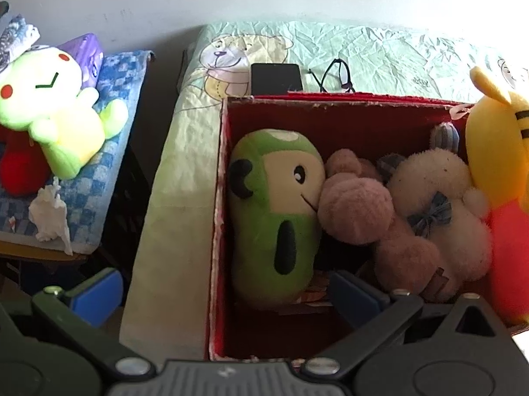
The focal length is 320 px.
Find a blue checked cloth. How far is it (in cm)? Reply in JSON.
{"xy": [115, 148], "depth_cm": 42.2}
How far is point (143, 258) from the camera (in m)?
0.31
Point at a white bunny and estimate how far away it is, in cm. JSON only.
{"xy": [436, 187], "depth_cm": 20.0}
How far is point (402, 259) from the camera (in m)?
0.18
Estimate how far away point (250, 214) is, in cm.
20.3
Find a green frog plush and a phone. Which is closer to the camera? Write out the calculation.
Green frog plush: pixel (55, 114), depth ≈ 34.3 cm
Phone: pixel (276, 77), depth ≈ 43.5 cm
Depths: 34.3 < 43.5
Answer: green frog plush
